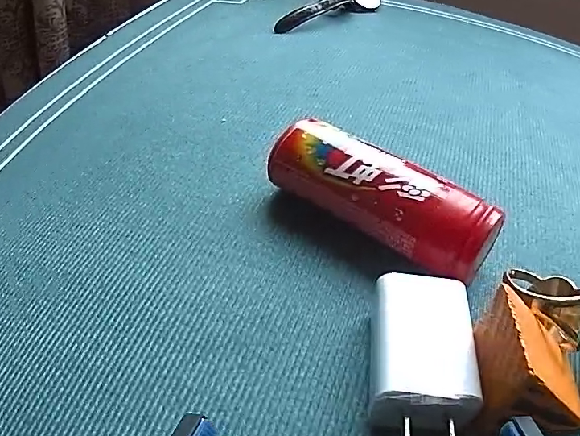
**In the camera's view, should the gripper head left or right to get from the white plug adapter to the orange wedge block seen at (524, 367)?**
right

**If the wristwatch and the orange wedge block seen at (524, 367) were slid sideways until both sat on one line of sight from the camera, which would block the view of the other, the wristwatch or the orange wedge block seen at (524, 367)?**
the orange wedge block

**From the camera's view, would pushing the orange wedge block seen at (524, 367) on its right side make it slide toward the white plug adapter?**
yes

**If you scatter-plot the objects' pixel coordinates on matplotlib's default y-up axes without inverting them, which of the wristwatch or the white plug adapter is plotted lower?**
the wristwatch

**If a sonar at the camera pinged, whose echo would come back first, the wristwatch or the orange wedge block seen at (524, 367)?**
the orange wedge block

